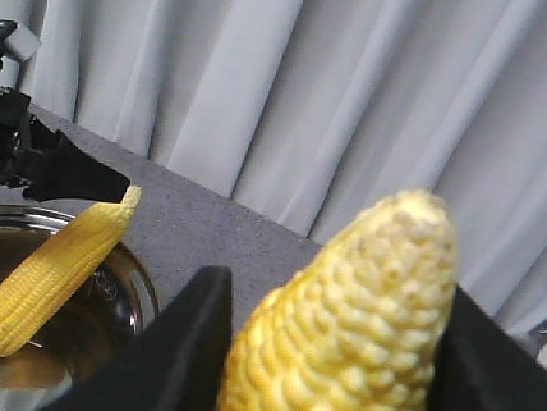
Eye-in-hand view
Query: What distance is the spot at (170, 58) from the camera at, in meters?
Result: Approximately 0.825 meters
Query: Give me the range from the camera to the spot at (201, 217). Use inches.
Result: Approximately 34.0 inches
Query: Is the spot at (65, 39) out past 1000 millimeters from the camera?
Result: Nope
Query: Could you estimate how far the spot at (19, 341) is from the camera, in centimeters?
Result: Approximately 57.3 centimeters
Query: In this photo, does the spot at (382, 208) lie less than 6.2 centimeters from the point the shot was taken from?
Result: Nope
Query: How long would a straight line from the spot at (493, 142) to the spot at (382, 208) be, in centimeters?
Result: Approximately 70.0 centimeters
